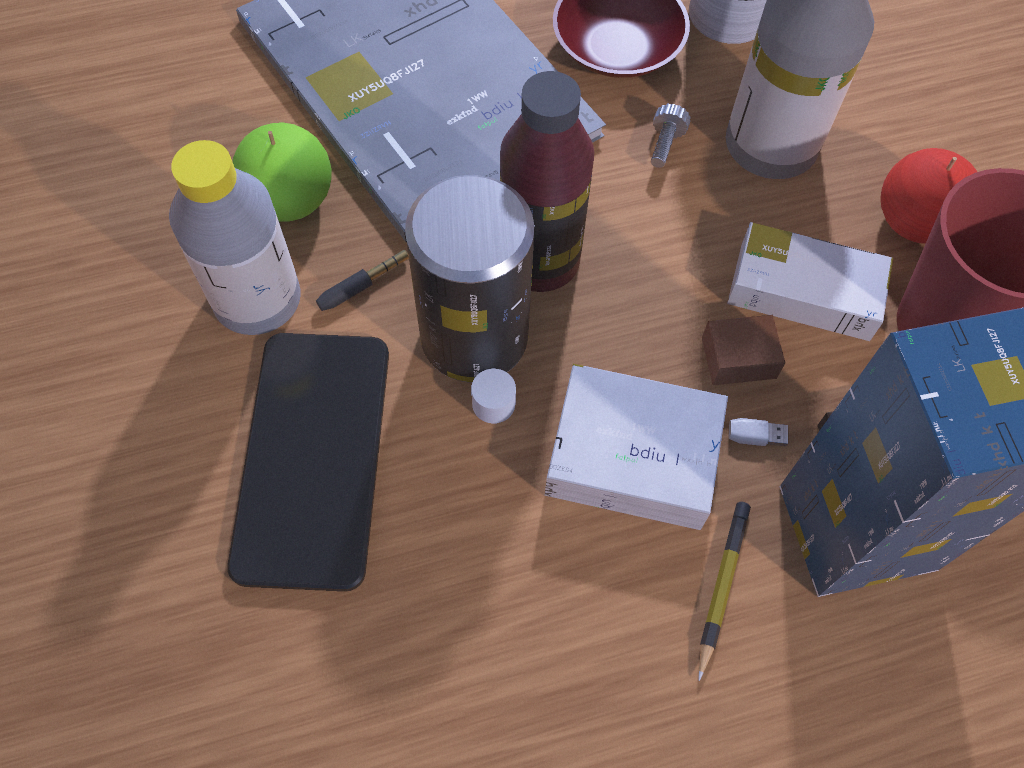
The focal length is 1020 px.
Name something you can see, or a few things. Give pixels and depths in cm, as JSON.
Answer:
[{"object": "plug", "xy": [758, 432], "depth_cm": 59.2}, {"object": "pencil", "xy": [723, 584], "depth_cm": 55.4}]

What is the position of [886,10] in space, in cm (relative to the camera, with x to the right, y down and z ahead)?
(27.6, -27.5, 75.0)

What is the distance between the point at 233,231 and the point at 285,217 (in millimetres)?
102

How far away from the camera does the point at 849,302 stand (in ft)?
2.007

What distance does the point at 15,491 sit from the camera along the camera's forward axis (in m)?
0.580

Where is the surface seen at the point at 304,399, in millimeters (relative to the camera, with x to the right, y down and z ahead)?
(-122, 9, 598)

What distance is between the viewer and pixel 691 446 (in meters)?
0.564

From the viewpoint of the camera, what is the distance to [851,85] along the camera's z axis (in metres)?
0.719

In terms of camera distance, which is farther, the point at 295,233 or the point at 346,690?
the point at 295,233

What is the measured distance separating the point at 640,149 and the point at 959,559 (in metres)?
0.328

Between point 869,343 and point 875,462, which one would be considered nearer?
point 875,462

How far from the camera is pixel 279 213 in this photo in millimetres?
632

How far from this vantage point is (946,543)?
19.77 inches

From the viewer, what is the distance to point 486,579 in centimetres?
56.1

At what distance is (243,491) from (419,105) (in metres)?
0.289

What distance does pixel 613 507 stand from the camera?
1.881ft

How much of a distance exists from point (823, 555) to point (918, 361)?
0.160 metres

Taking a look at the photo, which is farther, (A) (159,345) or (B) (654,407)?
(A) (159,345)
